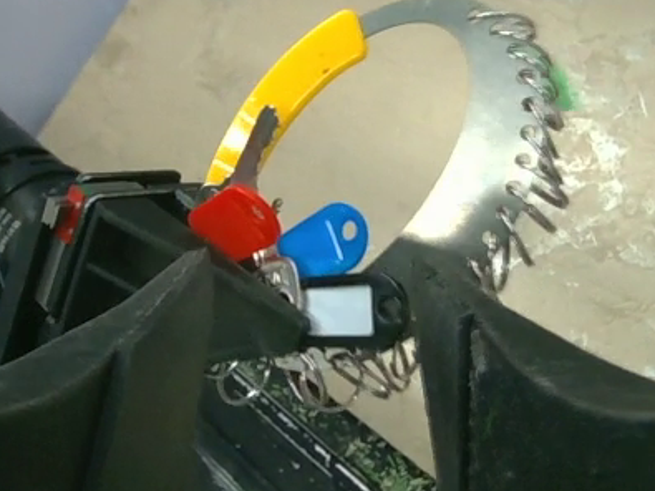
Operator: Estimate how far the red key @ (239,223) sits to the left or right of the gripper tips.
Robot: 0.022 metres to the left, more or less.
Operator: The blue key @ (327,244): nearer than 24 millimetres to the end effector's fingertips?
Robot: No
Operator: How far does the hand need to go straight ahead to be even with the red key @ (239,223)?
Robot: Estimated 0.041 metres.
